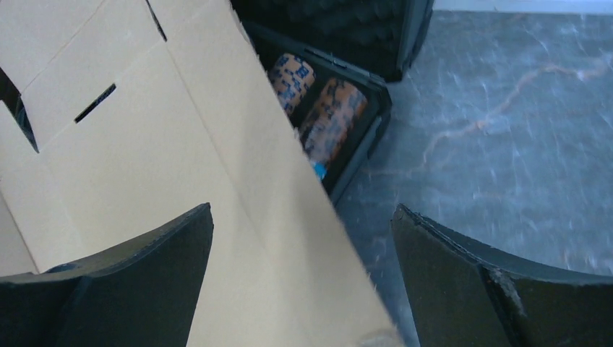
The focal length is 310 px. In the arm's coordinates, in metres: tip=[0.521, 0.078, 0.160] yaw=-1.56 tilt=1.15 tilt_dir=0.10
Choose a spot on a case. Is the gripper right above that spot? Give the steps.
Case: pixel (356, 37)
Going straight down, the gripper lands at: (317, 221)
Gap right in the image ≈ 0.030 m
Gap up in the image ≈ 0.151 m
Image right, in the arm's axes = (cos(yaw), sin(yaw)) = (cos(-1.56), sin(-1.56)) = (0.011, -1.000)
Image up, in the arm's axes = (-sin(yaw), cos(yaw)) = (1.000, 0.011)
Move = gap right * image right + gap up * image up = 0.030 * (0.011, -1.000) + 0.151 * (1.000, 0.011) = (0.151, -0.028) m
New position = tip + move = (0.521, 0.078) + (0.151, -0.028) = (0.672, 0.050) m
Distance to move = sqrt(0.151^2 + (-0.028)^2) = 0.154 m
Lined up (within 0.02 m)? 0.154 >= 0.02, so no
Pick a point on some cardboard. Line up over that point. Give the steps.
Cardboard: pixel (183, 142)
Going straight down, the gripper lands at: (317, 221)
Gap right in the image ≈ -0.100 m
Gap up in the image ≈ 0.060 m
Image right, in the arm's axes = (cos(yaw), sin(yaw)) = (cos(-1.56), sin(-1.56)) = (0.011, -1.000)
Image up, in the arm's axes = (-sin(yaw), cos(yaw)) = (1.000, 0.011)
Move = gap right * image right + gap up * image up = -0.100 * (0.011, -1.000) + 0.060 * (1.000, 0.011) = (0.059, 0.101) m
New position = tip + move = (0.521, 0.078) + (0.059, 0.101) = (0.580, 0.179) m
Distance to move = sqrt(0.059^2 + 0.101^2) = 0.117 m
Lined up before moving (within 0.02 m)? 0.117 >= 0.02, so no
